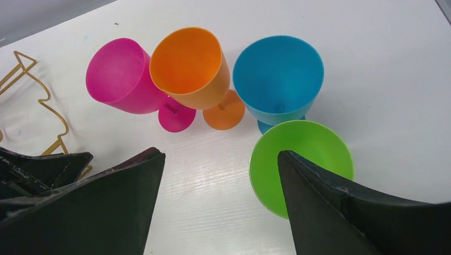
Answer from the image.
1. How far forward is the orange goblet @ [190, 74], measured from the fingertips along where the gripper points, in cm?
Roughly 17.0cm.
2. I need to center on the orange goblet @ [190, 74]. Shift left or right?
Left.
